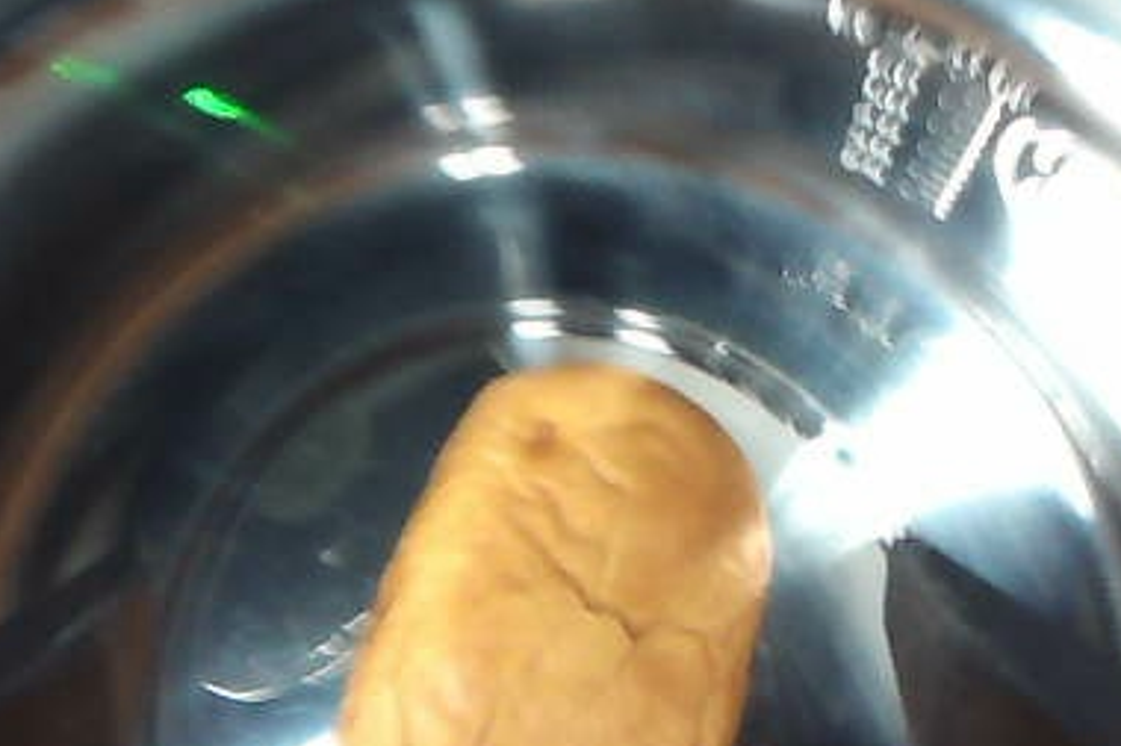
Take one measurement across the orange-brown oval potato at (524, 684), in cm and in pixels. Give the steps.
Actual size ≈ 4.8 cm
Endpoints: (361, 651), (737, 727)
Apparent size = √((737 − 361)² + (727 − 651)²) = 384 px
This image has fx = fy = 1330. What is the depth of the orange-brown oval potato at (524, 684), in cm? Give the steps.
Distance from the camera = focal length × actual size ÷ apparent size = 1330 × 4.8 ÷ 384 = 16.6 cm
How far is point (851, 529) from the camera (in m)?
0.227
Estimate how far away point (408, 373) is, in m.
0.244
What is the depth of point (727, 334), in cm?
23.4
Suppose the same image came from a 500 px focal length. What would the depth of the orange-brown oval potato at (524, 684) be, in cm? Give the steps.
Distance from the camera = focal length × actual size ÷ apparent size = 500 × 4.8 ÷ 384 = 6.2 cm
